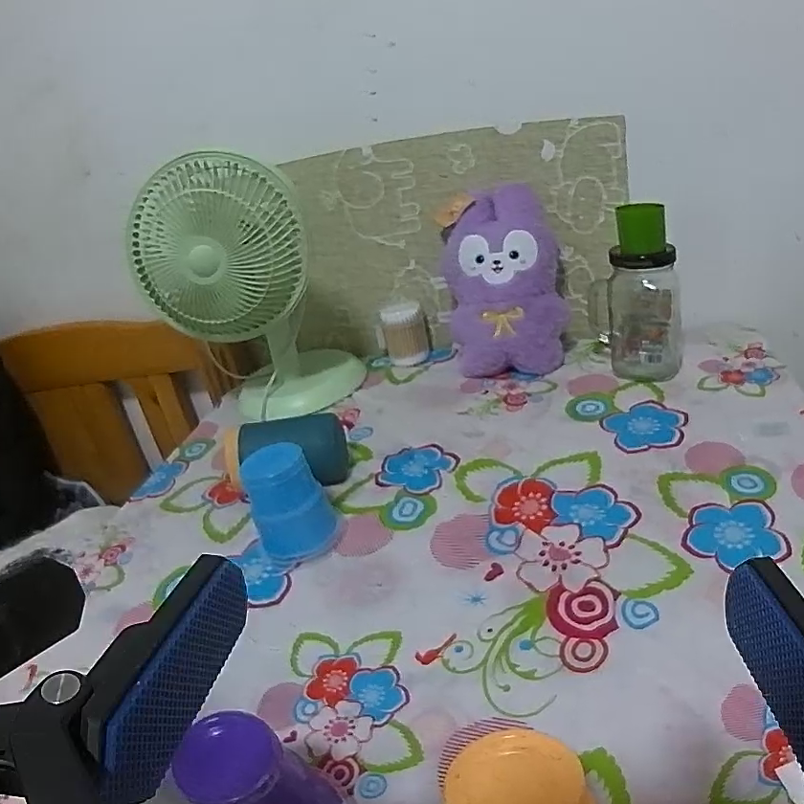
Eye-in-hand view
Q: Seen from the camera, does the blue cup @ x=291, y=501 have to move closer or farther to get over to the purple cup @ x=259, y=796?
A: closer
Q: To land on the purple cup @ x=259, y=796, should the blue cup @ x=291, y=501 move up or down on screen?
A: down
